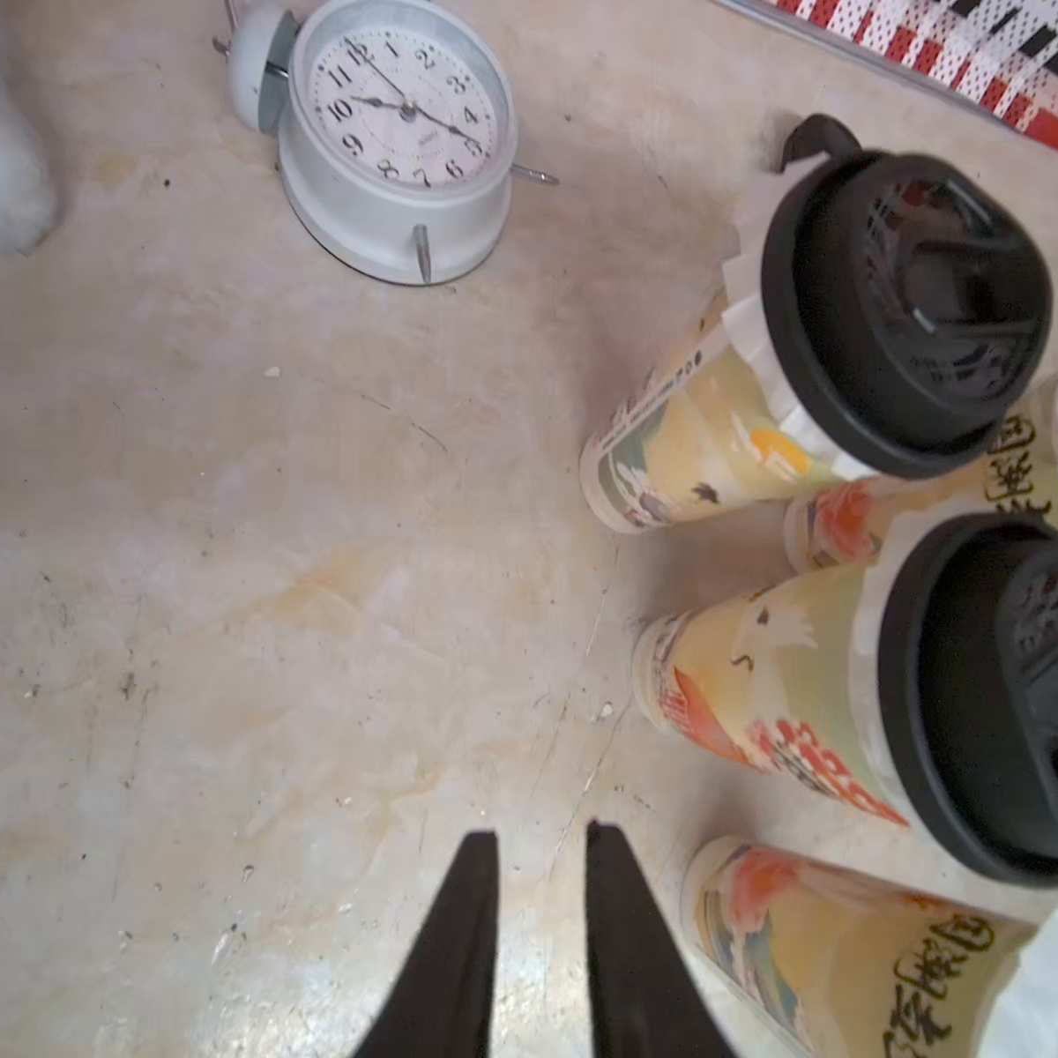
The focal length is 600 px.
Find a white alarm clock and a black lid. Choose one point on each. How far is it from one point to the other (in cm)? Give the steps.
White alarm clock: pixel (379, 90), depth ~ 27.6 cm
Black lid: pixel (1025, 725), depth ~ 12.8 cm
Gap in the image plane ~ 29.0 cm
Depth gap = 27.6 - 12.8 = 14.8 cm
Distance = sqrt(gap in the image plane**2 + depth gap**2) = sqrt(29.0**2 + 14.8**2) = 32.6 cm
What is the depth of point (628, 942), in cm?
6.9
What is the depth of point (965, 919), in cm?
18.3
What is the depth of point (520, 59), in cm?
36.1
